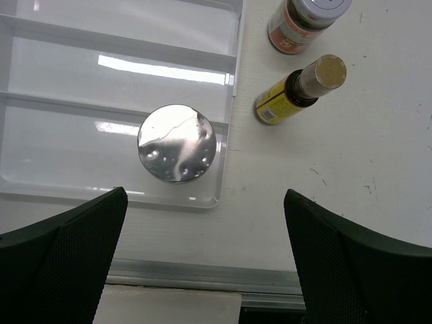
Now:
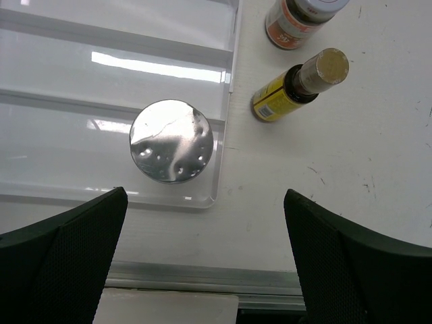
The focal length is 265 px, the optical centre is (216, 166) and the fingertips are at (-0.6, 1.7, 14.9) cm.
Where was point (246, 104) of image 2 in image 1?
[249, 107]
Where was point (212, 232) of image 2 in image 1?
[216, 232]
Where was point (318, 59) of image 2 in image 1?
[317, 65]
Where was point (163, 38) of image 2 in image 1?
[169, 44]
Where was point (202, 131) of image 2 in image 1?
[206, 134]
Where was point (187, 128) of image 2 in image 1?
[192, 131]
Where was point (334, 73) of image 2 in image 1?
[332, 78]
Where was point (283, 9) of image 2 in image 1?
[284, 16]
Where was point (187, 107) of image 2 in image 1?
[192, 111]
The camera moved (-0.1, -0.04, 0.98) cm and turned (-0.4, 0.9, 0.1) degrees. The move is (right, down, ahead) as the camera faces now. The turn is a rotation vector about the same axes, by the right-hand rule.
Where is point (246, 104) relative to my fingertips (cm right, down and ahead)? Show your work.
Same point in image 1: (249, 107)
Lens distortion: small
Without the rotation = (249, 107) rotated by (0.4, -0.9, -0.1) degrees = (245, 105)
Disparity in x = 245 - 246 = -1 px, too small to triangulate
Estimated depth ≈ 34.3 cm
Right of the camera = (x - centre x) * depth / focal length = (246 - 216) * 34.3 / 265 = 3.9 cm
Down from the camera = (y - centre y) * depth / focal length = (104 - 166) * 34.3 / 265 = -8.0 cm
Offset = (right, down, depth) - fingertips = (3.9, -8.0, 34.3) - (-0.6, 1.7, 14.9) = (4.5, -9.7, 19.4) cm
Between the fingers? no
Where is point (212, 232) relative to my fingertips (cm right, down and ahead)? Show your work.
Same point in image 1: (216, 232)
Lens distortion: small
Without the rotation = (216, 232) rotated by (0.4, -0.9, -0.1) degrees = (212, 230)
Disparity in y = 230 - 232 = -2 px, too small to triangulate
Estimated depth ≈ 33.9 cm
Right of the camera = (x - centre x) * depth / focal length = (212 - 216) * 33.9 / 265 = -0.5 cm
Down from the camera = (y - centre y) * depth / focal length = (232 - 166) * 33.9 / 265 = 8.4 cm
Offset = (right, down, depth) - fingertips = (-0.5, 8.4, 33.9) - (-0.6, 1.7, 14.9) = (0.1, 6.7, 19.0) cm
Between the fingers? no
